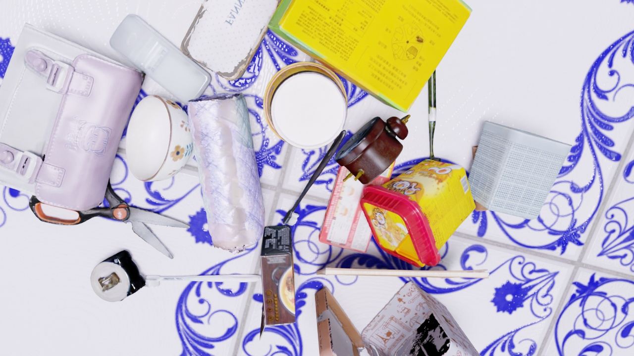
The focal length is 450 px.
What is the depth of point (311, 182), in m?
0.634
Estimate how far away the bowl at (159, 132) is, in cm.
61.1
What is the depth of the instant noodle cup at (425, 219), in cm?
63.0
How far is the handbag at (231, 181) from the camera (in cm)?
59.9
